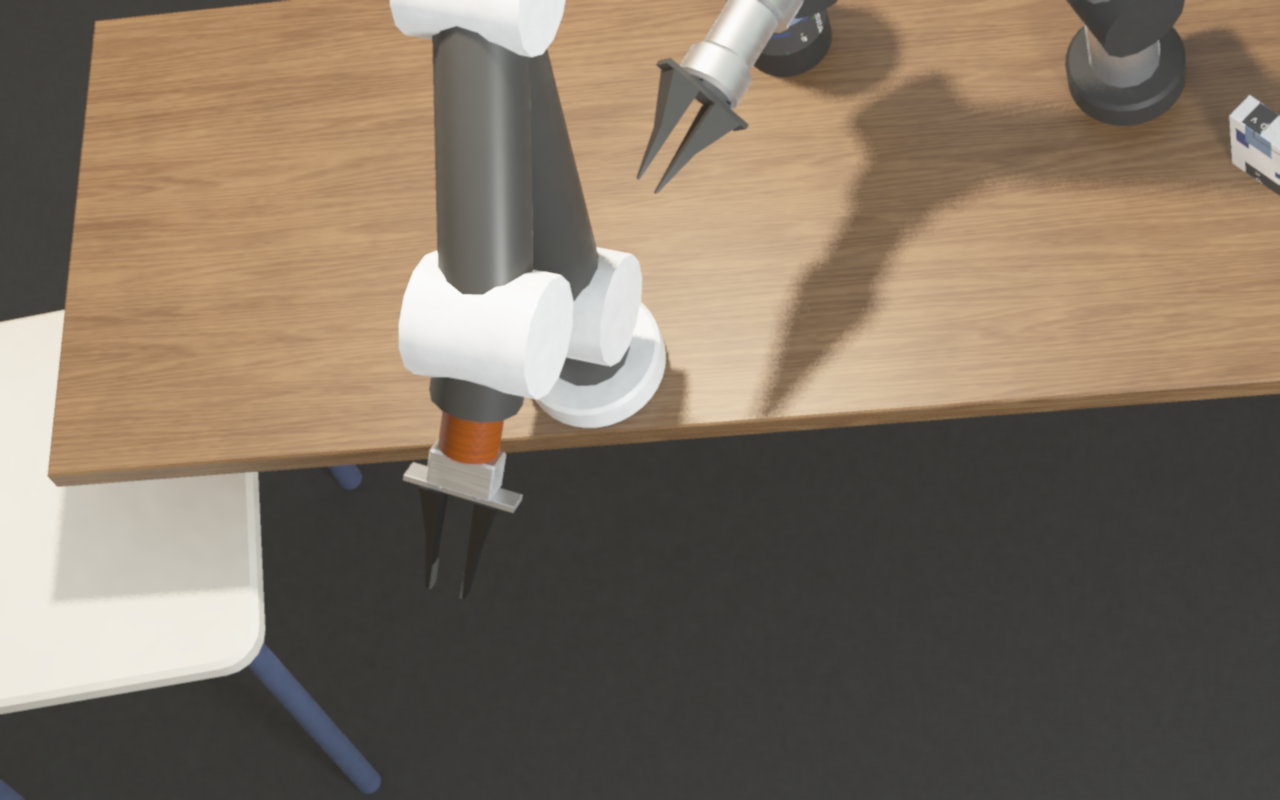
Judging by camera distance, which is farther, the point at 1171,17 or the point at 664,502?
the point at 664,502

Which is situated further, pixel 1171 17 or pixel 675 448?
pixel 675 448

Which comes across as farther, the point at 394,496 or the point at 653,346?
the point at 394,496

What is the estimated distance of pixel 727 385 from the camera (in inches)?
111.71

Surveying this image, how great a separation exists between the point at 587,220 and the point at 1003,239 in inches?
16.84

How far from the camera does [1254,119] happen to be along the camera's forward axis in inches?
108.05

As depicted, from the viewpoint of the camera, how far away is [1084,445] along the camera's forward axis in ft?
11.22

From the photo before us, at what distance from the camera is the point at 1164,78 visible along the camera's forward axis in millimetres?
2843

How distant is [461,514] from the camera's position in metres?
3.54

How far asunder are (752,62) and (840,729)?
949 mm

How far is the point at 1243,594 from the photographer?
3307mm

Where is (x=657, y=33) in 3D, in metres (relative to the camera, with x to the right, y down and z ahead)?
(0.017, -0.364, 3.022)

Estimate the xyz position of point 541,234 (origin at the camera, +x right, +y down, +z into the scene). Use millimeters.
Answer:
(-85, -143, 2619)

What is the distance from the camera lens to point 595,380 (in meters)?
2.82

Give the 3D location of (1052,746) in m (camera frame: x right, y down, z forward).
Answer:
(0.445, 0.374, 3.277)

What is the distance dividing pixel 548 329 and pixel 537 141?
0.17 meters

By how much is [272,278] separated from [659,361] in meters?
0.42

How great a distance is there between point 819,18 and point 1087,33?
0.27m

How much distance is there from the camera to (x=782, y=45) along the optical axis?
291.8 cm

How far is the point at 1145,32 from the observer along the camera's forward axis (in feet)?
9.02

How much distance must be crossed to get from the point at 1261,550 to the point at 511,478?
86.3cm
